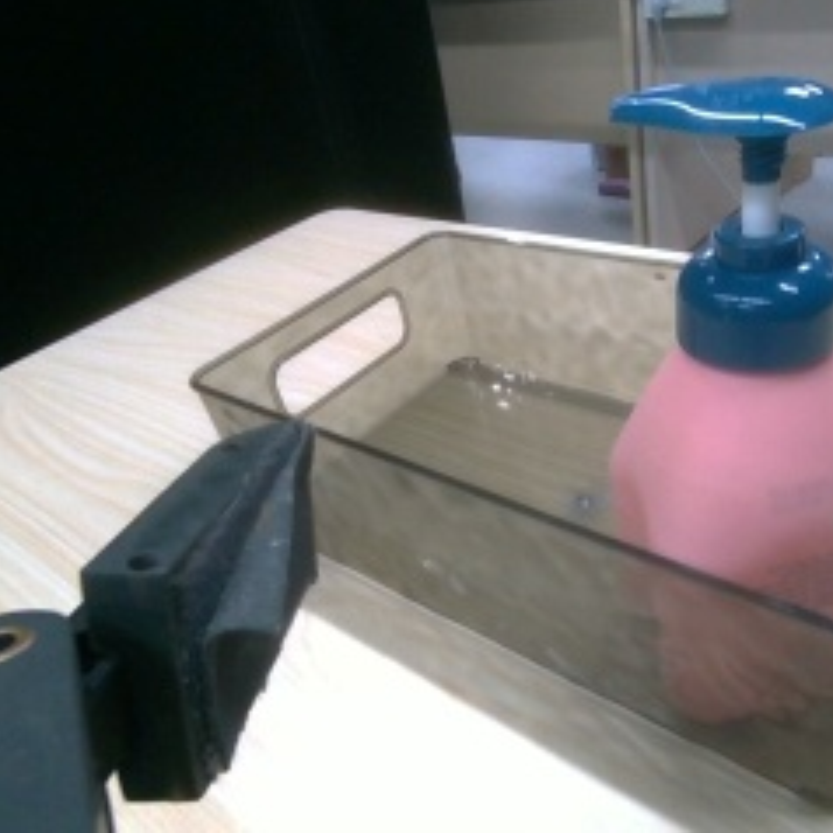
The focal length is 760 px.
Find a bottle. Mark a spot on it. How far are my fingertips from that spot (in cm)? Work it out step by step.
Where the fingertips would meet: at (570, 457), depth ≈ 11.2 cm
Bottle: at (736, 463), depth ≈ 17.5 cm
Forward = object depth − fingertip depth = 17.5 − 11.2 = 6.3 cm
Right of the fingertips ≈ 4.3 cm
Down from the fingertips ≈ 0.5 cm
Distance = √(forward² + right² + down²) = √(6.3² + 4.3² + 0.5²) = 7.6 cm
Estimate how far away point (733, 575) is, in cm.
18.1
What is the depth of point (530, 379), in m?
0.40
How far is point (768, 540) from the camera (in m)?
0.18
